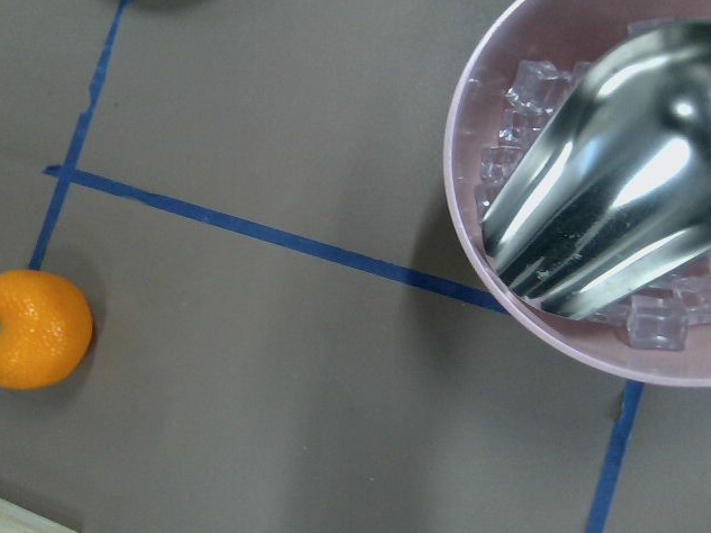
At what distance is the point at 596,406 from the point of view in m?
0.313

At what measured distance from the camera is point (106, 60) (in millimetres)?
379

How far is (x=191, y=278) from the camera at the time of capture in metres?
0.357

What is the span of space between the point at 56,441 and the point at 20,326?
0.097 meters

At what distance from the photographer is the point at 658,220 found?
244mm

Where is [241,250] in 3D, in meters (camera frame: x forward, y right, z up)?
(0.353, -0.077, 0.011)

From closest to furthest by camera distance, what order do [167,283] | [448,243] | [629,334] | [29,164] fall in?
[629,334] → [448,243] → [167,283] → [29,164]

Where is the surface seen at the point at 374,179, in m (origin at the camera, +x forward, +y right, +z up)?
(0.343, 0.012, 0.058)

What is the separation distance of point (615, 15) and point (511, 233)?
13.1cm

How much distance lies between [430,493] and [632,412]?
131mm

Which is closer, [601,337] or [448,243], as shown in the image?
[601,337]

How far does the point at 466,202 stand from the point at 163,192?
0.706 ft

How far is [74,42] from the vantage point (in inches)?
15.13

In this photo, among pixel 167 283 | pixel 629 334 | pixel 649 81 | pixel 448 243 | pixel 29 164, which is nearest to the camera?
pixel 649 81

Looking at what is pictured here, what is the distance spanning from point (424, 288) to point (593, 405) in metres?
0.123

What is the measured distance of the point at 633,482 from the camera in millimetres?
307

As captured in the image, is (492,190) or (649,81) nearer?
(649,81)

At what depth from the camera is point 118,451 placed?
355 mm

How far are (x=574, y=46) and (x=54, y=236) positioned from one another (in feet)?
1.192

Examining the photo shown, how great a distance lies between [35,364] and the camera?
0.319m

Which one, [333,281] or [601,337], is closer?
[601,337]

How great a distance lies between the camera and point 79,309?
342 mm

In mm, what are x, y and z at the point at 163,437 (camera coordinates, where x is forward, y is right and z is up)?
(351, -129, -116)
